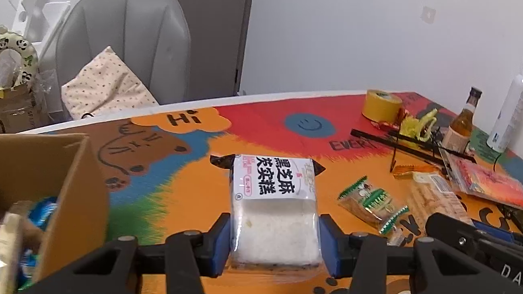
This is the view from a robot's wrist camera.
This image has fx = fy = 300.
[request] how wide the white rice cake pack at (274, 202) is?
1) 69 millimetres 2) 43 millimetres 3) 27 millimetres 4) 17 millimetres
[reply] 2)
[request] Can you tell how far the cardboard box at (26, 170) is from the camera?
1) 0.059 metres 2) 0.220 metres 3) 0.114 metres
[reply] 2)
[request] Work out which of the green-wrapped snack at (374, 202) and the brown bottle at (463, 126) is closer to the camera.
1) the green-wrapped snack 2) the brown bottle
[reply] 1)
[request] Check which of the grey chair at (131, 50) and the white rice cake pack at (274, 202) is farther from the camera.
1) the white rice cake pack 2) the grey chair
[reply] 2)
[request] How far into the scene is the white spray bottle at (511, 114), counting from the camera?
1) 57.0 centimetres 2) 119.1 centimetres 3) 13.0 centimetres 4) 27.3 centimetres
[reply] 1)
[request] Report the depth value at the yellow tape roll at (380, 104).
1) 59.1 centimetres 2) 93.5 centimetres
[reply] 1)
